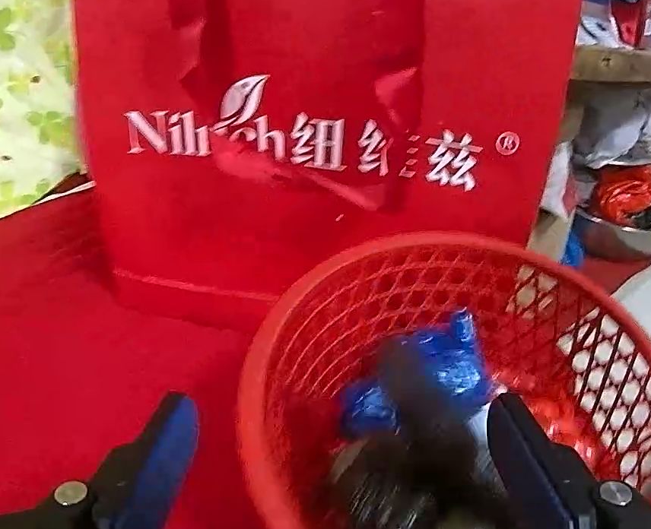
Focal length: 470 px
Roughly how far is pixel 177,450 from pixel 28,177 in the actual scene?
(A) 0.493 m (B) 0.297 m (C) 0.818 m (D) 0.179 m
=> C
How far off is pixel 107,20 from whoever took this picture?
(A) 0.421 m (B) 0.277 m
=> B
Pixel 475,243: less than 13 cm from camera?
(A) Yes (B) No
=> B
